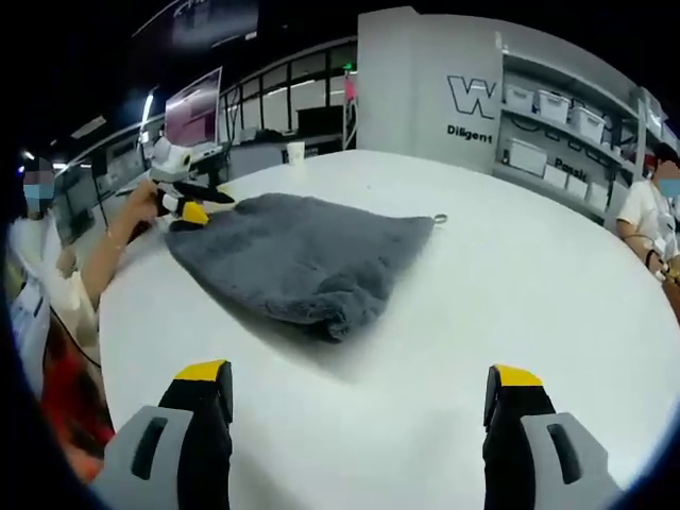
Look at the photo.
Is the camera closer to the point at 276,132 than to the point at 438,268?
Nope
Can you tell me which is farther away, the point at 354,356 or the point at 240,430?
point at 354,356
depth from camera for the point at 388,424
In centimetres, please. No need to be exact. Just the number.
12
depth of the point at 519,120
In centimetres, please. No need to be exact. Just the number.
146
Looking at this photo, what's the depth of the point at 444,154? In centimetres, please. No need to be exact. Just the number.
217
